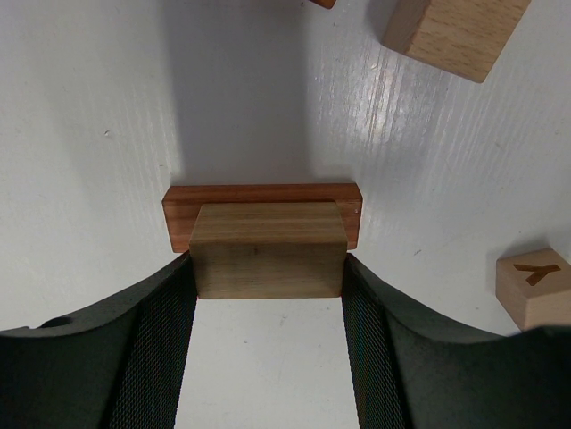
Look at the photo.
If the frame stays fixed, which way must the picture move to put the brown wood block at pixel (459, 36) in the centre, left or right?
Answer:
Left
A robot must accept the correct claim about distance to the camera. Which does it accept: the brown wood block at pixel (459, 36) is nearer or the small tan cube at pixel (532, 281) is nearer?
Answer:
The brown wood block is nearer
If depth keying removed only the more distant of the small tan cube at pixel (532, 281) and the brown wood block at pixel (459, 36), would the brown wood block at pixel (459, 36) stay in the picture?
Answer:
Yes
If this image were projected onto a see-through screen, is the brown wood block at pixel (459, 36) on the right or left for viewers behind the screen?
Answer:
Left
